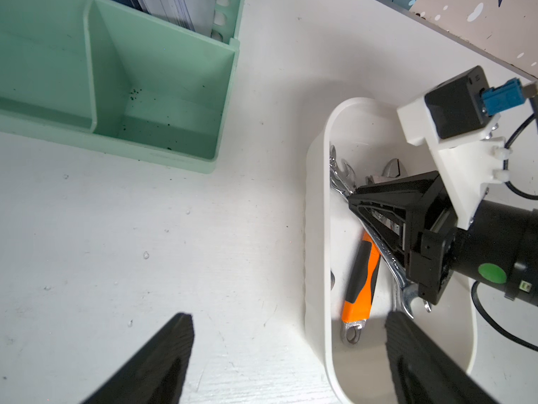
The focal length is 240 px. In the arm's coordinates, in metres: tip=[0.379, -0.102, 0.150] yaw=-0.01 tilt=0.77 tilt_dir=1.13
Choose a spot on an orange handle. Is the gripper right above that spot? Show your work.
Orange handle: at (366, 264)
Where the gripper would land: (233, 276)
Gap right in the picture ≈ 0.140 m
Gap up in the picture ≈ 0.007 m
Picture right, in the arm's axes = (cos(yaw), sin(yaw)) = (cos(-0.01), sin(-0.01)) = (1.000, -0.010)
Picture up, in the arm's axes = (-sin(yaw), cos(yaw)) = (0.010, 1.000)
Move = gap right × picture right + gap up × picture up = 0.140 × (1.000, -0.010) + 0.007 × (0.010, 1.000) = (0.140, 0.006) m
Goal = tip + move = (0.379, -0.102) + (0.140, 0.006) = (0.519, -0.096) m
Length of the move = √(0.140² + 0.006²) = 0.140 m
Lined up (within 0.02 m)? 0.140 ≥ 0.02, so no
